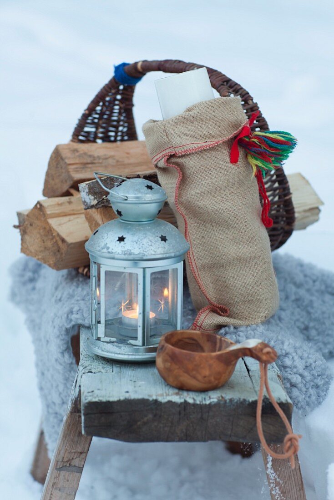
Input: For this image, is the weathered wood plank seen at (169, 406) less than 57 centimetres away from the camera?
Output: no
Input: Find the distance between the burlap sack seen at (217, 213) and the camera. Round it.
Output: Looking through the camera, the burlap sack seen at (217, 213) is about 105 centimetres away.
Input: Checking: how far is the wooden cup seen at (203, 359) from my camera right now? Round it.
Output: Relative to the camera, the wooden cup seen at (203, 359) sits at a depth of 86 centimetres.
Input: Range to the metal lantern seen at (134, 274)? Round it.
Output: Seen from the camera, the metal lantern seen at (134, 274) lies at a depth of 98 centimetres.
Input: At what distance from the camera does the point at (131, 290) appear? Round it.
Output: Looking through the camera, the point at (131, 290) is about 100 centimetres away.
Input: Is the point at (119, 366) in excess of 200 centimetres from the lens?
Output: no
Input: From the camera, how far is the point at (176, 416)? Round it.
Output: The estimated depth of the point at (176, 416) from the camera is 87 centimetres.
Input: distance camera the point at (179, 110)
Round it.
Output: Looking through the camera, the point at (179, 110) is about 106 centimetres away.
